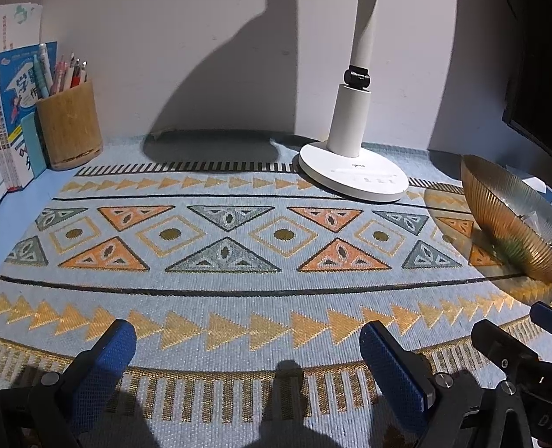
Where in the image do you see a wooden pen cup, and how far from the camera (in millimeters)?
(71, 130), 285 millimeters

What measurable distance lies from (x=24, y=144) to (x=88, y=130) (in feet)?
0.34

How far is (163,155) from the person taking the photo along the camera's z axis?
1.138ft

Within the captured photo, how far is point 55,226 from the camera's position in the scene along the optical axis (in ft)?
0.67

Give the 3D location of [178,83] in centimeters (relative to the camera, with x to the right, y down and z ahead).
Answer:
(-14.0, -21.6, 34.9)

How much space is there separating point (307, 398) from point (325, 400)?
1.0cm

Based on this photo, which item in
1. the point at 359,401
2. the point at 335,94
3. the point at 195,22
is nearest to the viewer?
the point at 359,401

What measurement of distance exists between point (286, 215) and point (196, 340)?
0.15m

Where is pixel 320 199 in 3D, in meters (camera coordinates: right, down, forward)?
(0.049, -0.027, 0.294)

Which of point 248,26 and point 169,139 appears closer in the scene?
point 248,26

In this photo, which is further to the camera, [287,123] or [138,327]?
[287,123]

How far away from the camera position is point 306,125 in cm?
41.8

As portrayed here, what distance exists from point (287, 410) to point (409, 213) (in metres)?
0.27

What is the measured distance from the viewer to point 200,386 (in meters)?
0.12

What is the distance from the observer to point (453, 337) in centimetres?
16.3

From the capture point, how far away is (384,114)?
412mm

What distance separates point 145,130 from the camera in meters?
0.38

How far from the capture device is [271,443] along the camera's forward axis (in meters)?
0.10
